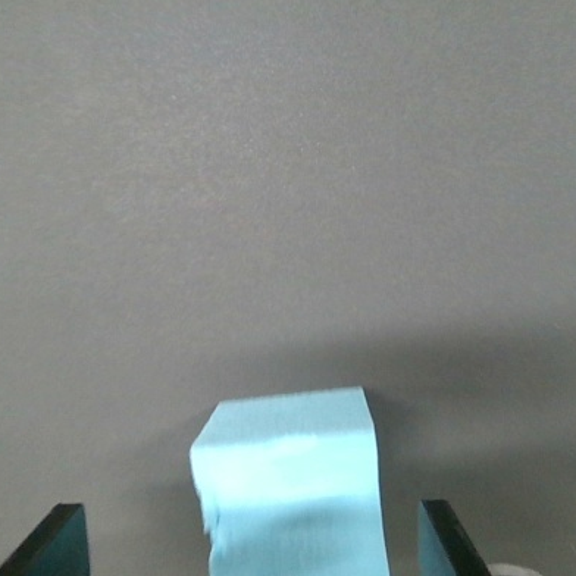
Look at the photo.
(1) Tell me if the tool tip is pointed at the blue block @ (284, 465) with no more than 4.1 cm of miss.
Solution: Yes.
